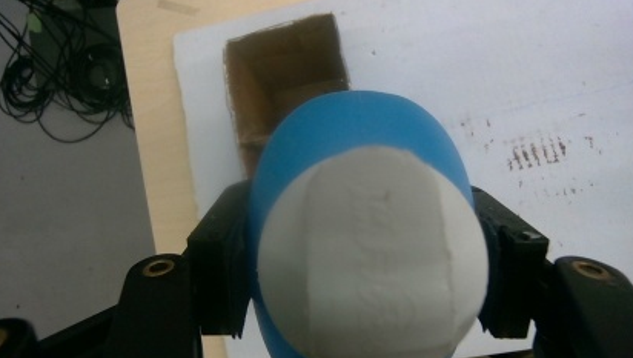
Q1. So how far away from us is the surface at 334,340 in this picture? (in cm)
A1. 6.0 centimetres

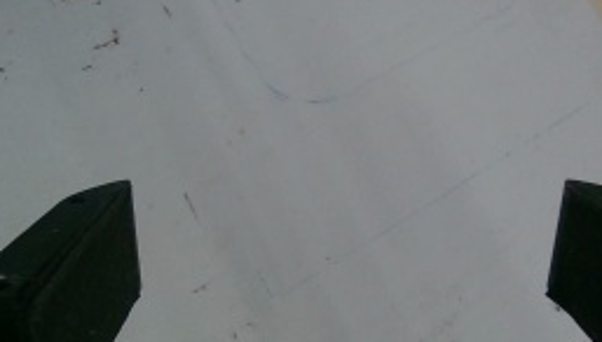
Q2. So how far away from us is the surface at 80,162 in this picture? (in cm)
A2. 24.7 centimetres

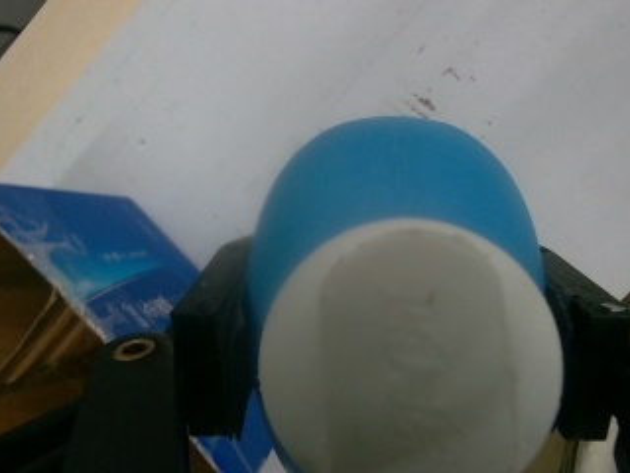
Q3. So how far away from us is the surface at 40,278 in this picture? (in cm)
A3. 39.2 centimetres

